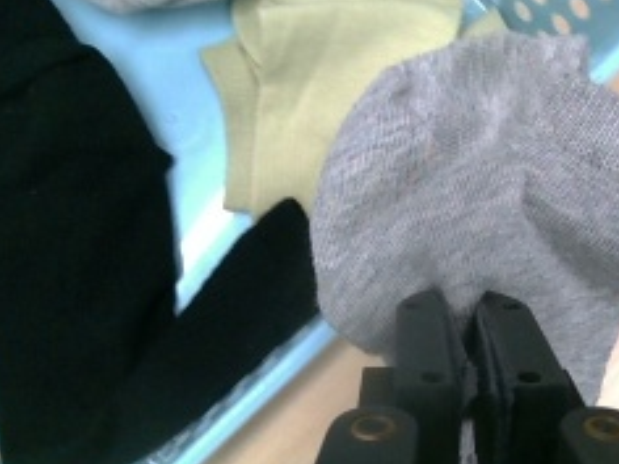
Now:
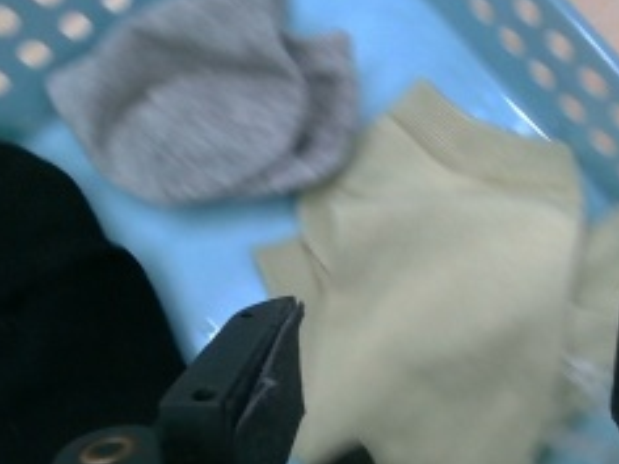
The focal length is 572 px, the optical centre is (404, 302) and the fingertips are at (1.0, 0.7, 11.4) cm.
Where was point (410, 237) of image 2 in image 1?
[322, 36]
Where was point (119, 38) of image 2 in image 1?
out of view
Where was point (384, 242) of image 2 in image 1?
[301, 40]
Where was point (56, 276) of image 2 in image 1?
[46, 69]
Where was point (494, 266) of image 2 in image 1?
[389, 58]
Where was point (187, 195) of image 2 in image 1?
[141, 3]
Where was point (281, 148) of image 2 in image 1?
out of view
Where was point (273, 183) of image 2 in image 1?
out of view
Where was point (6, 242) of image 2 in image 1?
out of view
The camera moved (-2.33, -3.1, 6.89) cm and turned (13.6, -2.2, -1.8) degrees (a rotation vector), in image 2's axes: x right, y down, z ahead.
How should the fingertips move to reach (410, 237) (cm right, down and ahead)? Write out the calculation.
In image 1: (322, 36)
Lens distortion: small
Without the rotation = (322, 36) rotated by (-13.6, 2.2, 1.8) degrees = (355, 186)
Parallax in x = 355 - 410 = -55 px
Pixels from centre = 355 - 404 = -49 px
Depth = (focal length * move right - pixels from centre * move ahead) / parallax = (572 * (-2.33) - (-49) * 6.89) / (-55) = (-1332.76 - (-337.61)) / (-55) = -995.15 / (-55) = 18.1 cm
Right of the camera = (x - centre x) * depth / focal length = (410 - 404) * 18.1 / 572 = 0.2 cm
Down from the camera = (y - centre y) * depth / focal length = (237 - 302) * 18.1 / 572 = -2.1 cm
Offset = (right, down, depth) - fingertips = (0.2, -2.1, 18.1) - (1.0, 0.7, 11.4) = (-0.8, -2.8, 6.7) cm
If I closed now, would that point be between the fingertips? no
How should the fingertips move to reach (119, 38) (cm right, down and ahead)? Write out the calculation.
In image 1: out of view, so can't triangulate
Estimated depth ~ 16.9 cm
Right of the camera = (x - centre x) * depth / focal length = (119 - 404) * 16.9 / 572 = -8.4 cm
Down from the camera = (y - centre y) * depth / focal length = (38 - 302) * 16.9 / 572 = -7.8 cm
Offset = (right, down, depth) - fingertips = (-8.4, -7.8, 16.9) - (1.0, 0.7, 11.4) = (-9.4, -8.5, 5.5) cm
If I closed now, would that point be between the fingertips? no
